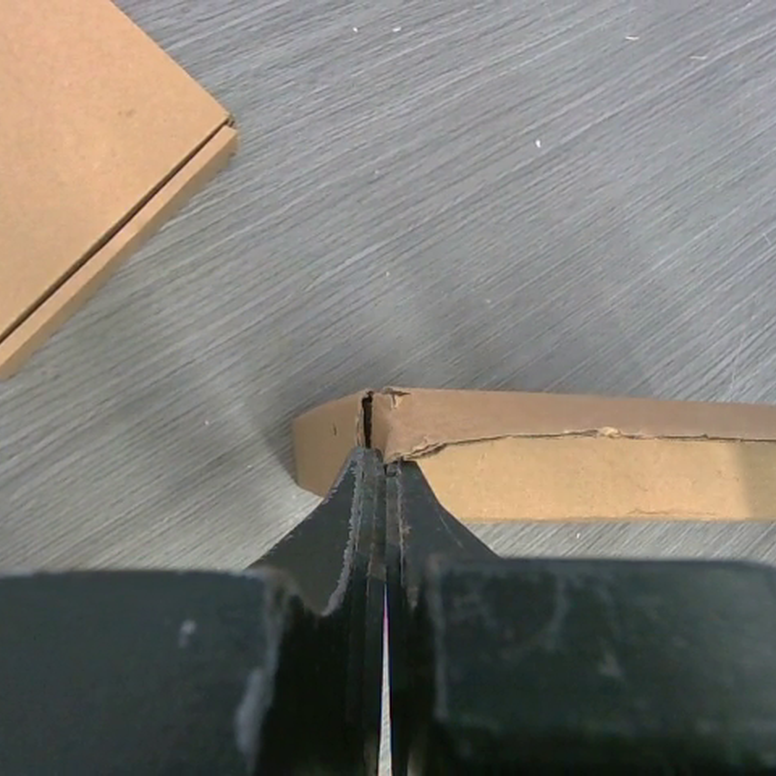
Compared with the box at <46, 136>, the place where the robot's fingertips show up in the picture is lower.
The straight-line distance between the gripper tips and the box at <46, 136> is 182 mm.
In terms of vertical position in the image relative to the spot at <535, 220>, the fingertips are further down.
